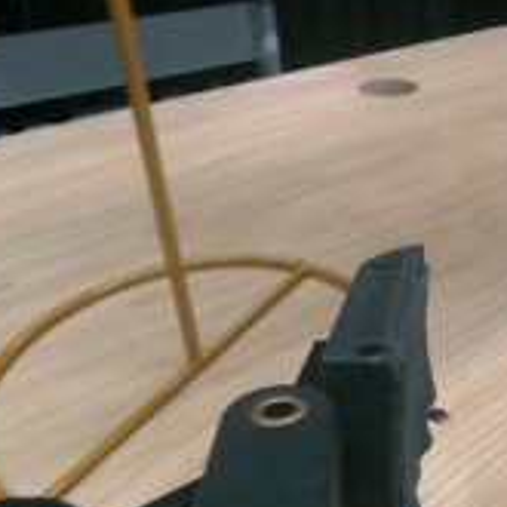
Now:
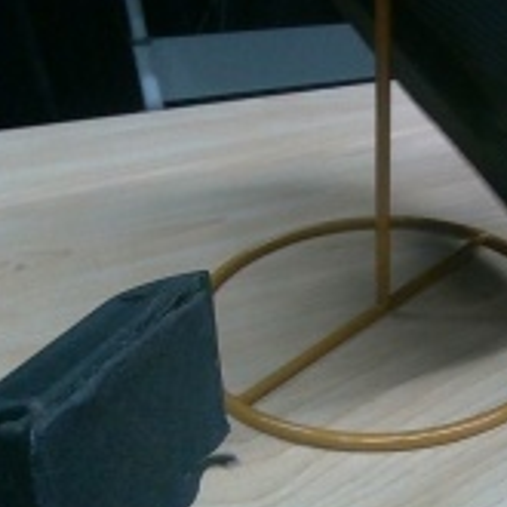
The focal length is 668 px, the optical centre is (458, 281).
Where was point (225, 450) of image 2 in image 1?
out of view
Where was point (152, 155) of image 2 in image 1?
out of view
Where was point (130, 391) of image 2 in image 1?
on the gripper
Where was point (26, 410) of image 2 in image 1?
on the gripper
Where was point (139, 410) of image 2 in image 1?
on the gripper
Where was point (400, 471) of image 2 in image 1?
out of view
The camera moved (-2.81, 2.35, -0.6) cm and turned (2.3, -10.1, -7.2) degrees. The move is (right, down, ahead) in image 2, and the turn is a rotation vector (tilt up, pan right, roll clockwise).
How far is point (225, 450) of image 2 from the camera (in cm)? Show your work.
Same point in image 1: out of view, so can't triangulate
Depth ≈ 21.2 cm
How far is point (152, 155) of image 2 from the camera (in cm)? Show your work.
Same point in image 1: out of view, so can't triangulate
Depth ≈ 41.9 cm
